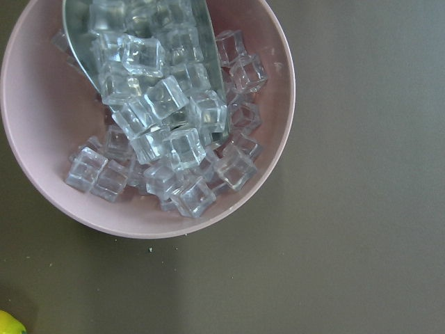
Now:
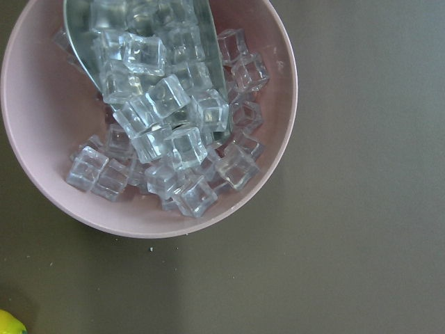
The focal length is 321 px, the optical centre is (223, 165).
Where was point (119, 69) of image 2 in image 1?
[118, 70]
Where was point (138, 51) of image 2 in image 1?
[136, 53]
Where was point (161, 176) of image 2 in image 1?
[160, 177]
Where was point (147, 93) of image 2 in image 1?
[145, 94]
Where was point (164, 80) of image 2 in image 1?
[162, 81]
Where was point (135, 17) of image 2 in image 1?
[133, 18]
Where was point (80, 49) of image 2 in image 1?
[79, 51]
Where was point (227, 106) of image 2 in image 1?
[225, 107]
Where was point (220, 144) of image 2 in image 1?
[219, 145]
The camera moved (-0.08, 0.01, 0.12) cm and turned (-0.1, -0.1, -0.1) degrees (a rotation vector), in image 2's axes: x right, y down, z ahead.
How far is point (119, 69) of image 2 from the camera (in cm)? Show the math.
Match in image 1: (118, 70)
Lens distortion: small
With the camera's turn undone = (118, 70) rotated by (0.1, 0.1, 0.1) degrees = (119, 69)
Disparity in x = 119 − 119 = 0 px, too small to triangulate
Depth by eye ≈ 22.5 cm
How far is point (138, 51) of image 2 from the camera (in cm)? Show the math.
Match in image 1: (136, 53)
Lens distortion: small
With the camera's turn undone = (136, 53) rotated by (0.1, 0.1, 0.1) degrees = (137, 52)
Disparity in x = 137 − 138 = -1 px, too small to triangulate
Depth by eye ≈ 22.1 cm
